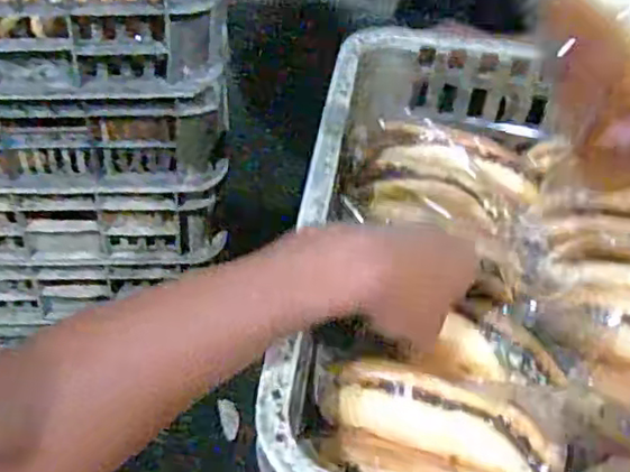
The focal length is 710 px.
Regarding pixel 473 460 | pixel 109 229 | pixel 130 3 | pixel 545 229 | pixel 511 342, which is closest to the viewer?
pixel 473 460

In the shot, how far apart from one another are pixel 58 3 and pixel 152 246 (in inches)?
14.53

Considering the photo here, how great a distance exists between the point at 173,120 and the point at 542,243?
0.415m

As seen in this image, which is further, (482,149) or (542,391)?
(482,149)

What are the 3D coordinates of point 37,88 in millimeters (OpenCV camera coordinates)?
(-304, -161, 733)

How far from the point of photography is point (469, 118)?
637mm

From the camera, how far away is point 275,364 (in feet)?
1.222

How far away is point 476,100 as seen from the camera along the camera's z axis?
63.3 cm

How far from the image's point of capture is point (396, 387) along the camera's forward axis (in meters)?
0.433

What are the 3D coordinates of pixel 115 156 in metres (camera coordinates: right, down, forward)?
(-0.239, -0.095, 0.820)

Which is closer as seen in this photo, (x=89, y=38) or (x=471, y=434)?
(x=471, y=434)

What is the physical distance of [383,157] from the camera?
620 mm

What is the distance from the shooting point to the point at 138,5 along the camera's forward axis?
68.1 cm

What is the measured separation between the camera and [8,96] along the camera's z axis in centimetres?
73.5

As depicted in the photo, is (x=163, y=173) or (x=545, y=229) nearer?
(x=545, y=229)

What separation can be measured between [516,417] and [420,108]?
0.944 feet

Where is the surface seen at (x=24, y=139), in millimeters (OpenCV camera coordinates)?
(-346, -114, 800)

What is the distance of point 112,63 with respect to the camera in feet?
2.395

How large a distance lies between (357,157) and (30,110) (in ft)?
1.274

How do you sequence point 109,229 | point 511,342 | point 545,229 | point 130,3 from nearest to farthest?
point 511,342 < point 545,229 < point 130,3 < point 109,229

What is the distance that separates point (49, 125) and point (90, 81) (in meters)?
0.089

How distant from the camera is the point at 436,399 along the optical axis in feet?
1.422
